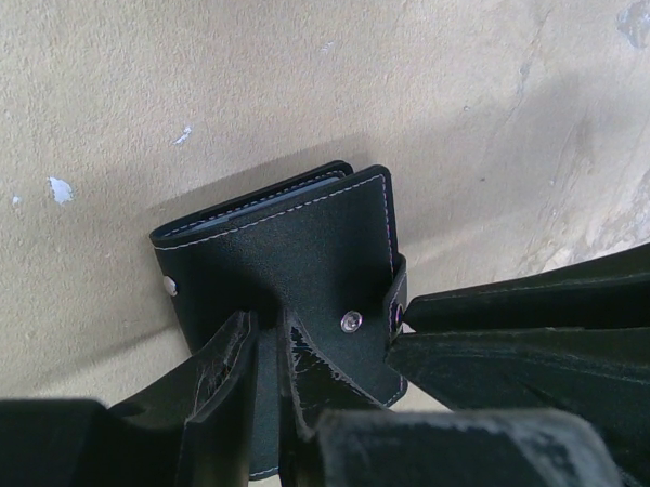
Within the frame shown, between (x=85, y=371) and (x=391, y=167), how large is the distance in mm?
128

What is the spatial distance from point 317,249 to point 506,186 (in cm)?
11.6

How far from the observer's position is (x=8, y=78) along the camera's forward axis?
10.5cm

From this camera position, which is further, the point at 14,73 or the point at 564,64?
the point at 564,64

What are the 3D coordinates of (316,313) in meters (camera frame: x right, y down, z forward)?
(-0.003, 0.024, 0.162)

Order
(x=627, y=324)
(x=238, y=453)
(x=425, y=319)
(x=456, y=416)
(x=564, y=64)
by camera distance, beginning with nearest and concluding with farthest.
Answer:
(x=456, y=416) → (x=238, y=453) → (x=627, y=324) → (x=425, y=319) → (x=564, y=64)

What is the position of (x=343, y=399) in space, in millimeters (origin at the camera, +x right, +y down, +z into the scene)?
(3, 26, 79)

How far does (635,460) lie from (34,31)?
0.587 ft

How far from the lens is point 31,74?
0.352 feet

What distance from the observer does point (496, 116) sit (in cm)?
20.4

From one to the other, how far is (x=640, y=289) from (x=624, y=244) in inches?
8.50

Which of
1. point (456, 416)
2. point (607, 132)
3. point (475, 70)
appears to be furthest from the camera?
point (607, 132)

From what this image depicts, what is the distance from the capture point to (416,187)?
19.2 cm

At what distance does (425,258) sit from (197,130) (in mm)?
117

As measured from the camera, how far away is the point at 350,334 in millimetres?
172

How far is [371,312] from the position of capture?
17.2cm

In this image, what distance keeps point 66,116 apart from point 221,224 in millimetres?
50

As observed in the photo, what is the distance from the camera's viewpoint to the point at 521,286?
0.472 feet

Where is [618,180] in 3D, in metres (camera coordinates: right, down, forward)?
(0.169, -0.037, 0.279)

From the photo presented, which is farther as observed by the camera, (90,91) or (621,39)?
(621,39)

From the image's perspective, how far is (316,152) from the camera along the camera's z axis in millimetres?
160

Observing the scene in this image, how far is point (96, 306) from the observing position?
0.135 meters

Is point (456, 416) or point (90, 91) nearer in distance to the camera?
point (456, 416)
